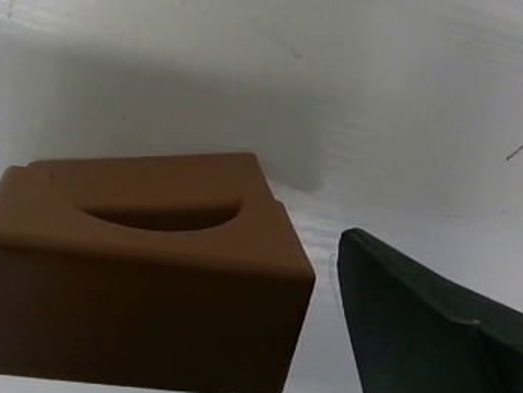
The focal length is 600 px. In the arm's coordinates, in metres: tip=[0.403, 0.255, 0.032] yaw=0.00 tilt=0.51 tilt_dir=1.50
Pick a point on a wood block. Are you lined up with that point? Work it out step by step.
Wood block: pixel (146, 290)
Where the gripper would land: (164, 240)
Gap right in the image ≈ -0.002 m
Gap up in the image ≈ 0.012 m (measured parallel to the ground, though from here the point appears below the landing spot)
Image right, in the arm's axes = (cos(yaw), sin(yaw)) = (cos(0.00), sin(0.00)) = (1.000, 0.000)
Image up, in the arm's axes = (-sin(yaw), cos(yaw)) = (0.000, 1.000)
Move = gap right * image right + gap up * image up = -0.002 * (1.000, 0.000) + 0.012 * (0.000, 1.000) = (-0.002, 0.012) m
New position = tip + move = (0.403, 0.255) + (-0.002, 0.012) = (0.401, 0.267) m
Length of the move = sqrt((-0.002)^2 + 0.012^2) = 0.012 m
Lined up (within 0.02 m)? 0.012 < 0.02, so yes
